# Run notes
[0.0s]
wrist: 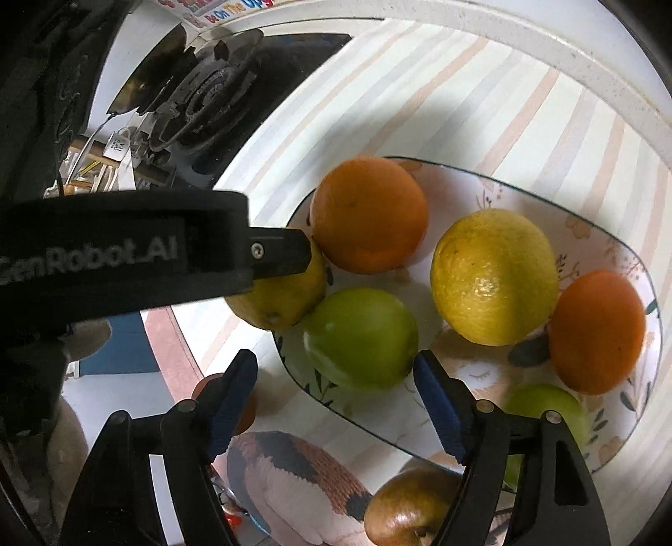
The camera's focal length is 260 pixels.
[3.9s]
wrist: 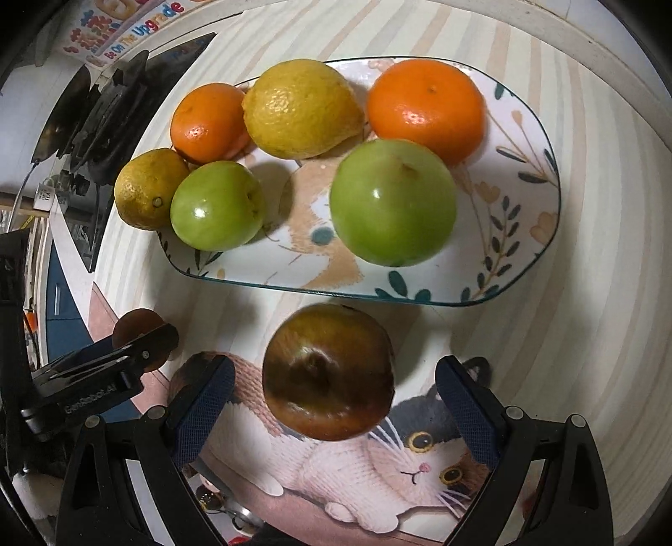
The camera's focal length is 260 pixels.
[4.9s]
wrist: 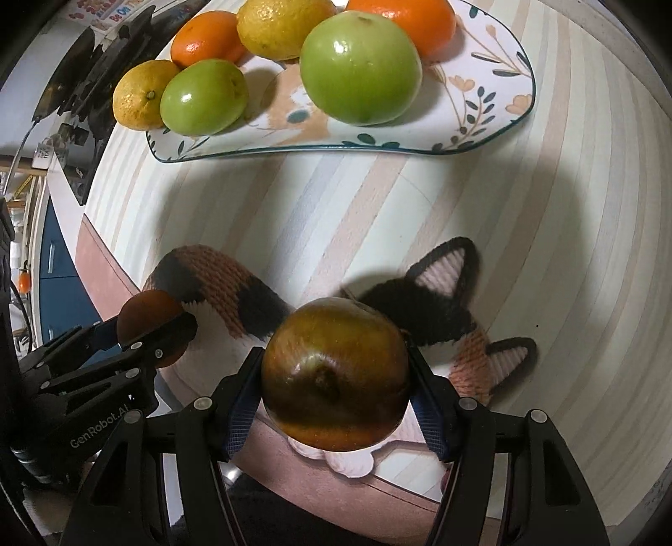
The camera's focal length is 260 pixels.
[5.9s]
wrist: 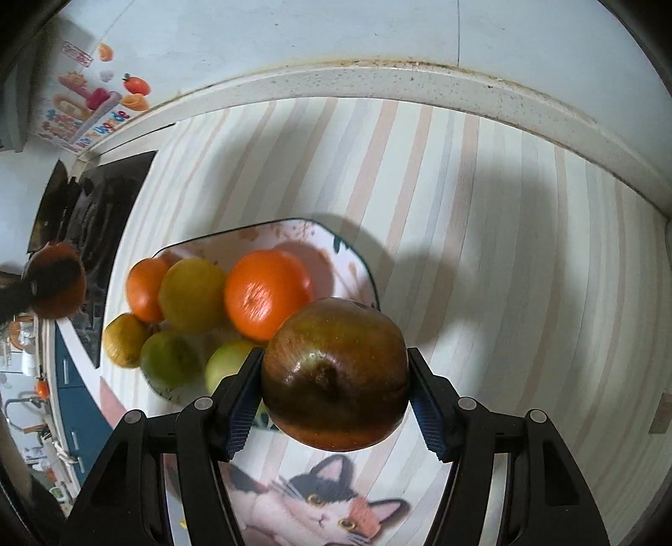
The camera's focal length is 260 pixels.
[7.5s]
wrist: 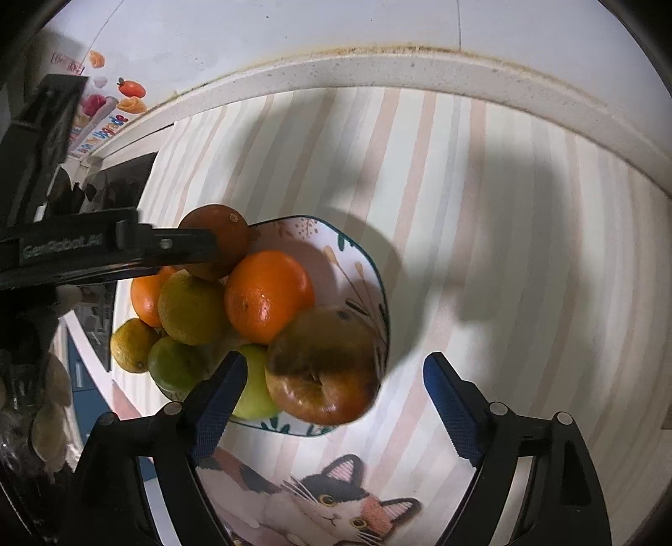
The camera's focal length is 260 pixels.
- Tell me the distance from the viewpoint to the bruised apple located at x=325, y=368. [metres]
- 0.108 m
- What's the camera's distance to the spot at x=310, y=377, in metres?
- 0.111 m
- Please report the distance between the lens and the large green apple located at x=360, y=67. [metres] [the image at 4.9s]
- 0.069 m
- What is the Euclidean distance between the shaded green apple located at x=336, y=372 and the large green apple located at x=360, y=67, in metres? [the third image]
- 0.106 m
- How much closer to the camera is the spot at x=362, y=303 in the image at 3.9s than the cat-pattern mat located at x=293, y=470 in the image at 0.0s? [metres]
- 0.030 m
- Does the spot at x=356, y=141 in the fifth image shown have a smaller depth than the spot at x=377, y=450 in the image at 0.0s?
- no
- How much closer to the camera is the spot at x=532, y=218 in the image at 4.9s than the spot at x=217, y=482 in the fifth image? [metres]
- 0.121 m
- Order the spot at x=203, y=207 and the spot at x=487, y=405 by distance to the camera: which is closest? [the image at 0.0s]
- the spot at x=203, y=207
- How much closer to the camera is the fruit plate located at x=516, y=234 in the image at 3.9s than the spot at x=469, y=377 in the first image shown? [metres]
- 0.021 m
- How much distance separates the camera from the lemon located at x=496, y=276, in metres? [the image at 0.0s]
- 0.082 m
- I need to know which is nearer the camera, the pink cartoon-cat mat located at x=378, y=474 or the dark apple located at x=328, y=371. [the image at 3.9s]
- the dark apple
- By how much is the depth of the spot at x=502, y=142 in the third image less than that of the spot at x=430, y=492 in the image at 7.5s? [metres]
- 0.049 m
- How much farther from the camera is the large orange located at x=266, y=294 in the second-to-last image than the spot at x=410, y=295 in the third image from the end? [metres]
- 0.033 m
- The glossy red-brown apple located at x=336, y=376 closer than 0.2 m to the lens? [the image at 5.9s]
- yes
